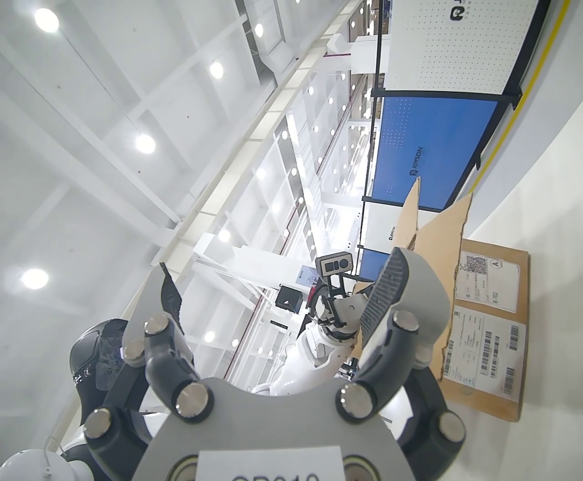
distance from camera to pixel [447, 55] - 157 cm
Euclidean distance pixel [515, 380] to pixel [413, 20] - 235 cm
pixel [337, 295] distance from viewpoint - 42 cm
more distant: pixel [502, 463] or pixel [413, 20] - pixel [413, 20]
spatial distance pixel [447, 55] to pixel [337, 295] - 232 cm
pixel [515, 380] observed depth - 25 cm
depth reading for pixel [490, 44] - 139 cm
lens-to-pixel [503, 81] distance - 153 cm
